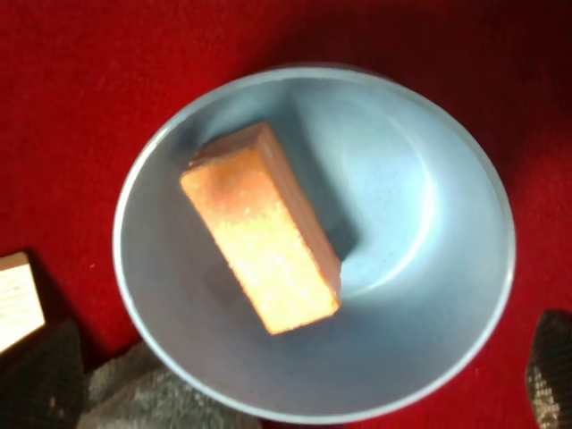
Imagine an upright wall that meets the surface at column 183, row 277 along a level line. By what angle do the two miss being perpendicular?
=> 79 degrees
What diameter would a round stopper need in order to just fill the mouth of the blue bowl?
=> 0.111 meters
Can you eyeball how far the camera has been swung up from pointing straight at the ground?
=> 22 degrees
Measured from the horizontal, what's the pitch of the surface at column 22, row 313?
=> 10 degrees
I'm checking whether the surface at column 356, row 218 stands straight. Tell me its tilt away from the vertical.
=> 89 degrees
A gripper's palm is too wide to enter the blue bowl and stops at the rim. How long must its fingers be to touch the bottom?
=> 0.055 meters
